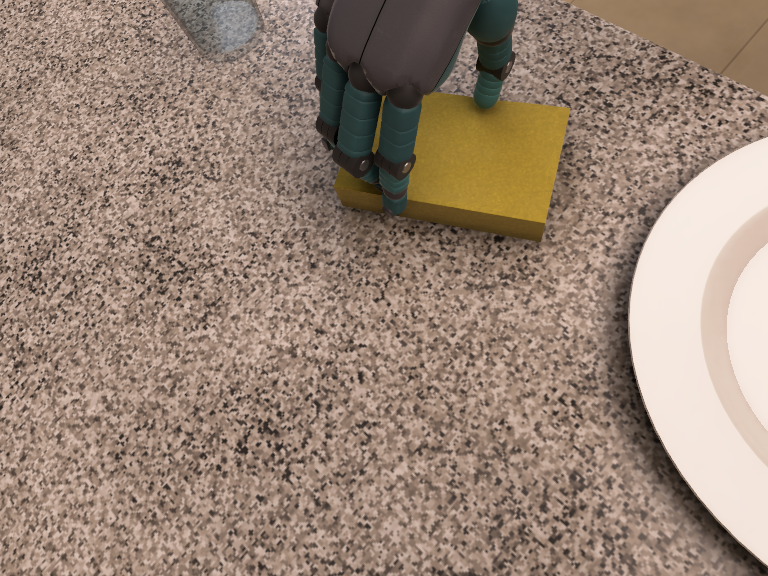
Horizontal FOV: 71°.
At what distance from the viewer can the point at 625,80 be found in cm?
35.2

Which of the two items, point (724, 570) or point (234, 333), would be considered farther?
point (234, 333)

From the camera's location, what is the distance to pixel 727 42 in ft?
4.537

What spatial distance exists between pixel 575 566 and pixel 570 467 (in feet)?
0.151

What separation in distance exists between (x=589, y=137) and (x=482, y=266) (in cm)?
11.2

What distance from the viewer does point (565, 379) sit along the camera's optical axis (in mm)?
292

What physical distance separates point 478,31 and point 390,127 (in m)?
0.061

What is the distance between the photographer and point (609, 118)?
345mm

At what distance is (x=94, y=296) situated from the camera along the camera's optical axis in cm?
36.6

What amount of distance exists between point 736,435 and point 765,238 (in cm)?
11.2

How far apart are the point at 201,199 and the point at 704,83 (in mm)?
344

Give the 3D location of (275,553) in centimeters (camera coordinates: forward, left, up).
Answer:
(28.7, 5.8, -14.3)

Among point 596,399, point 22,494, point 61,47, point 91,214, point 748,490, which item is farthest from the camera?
point 61,47

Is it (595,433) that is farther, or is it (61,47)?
(61,47)

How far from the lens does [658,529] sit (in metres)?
0.260

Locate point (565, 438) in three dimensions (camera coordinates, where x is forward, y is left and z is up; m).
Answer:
(0.282, -0.096, -0.079)

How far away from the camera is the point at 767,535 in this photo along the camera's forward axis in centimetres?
23.7

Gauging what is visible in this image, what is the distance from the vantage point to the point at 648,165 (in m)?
0.328

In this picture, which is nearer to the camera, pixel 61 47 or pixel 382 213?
pixel 382 213

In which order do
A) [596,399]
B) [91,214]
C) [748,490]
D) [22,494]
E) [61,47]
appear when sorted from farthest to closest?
[61,47]
[91,214]
[22,494]
[596,399]
[748,490]

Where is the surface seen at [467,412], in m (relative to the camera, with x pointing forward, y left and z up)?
(0.295, -0.046, -0.069)

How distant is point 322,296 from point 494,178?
0.417 feet

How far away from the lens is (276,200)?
368mm
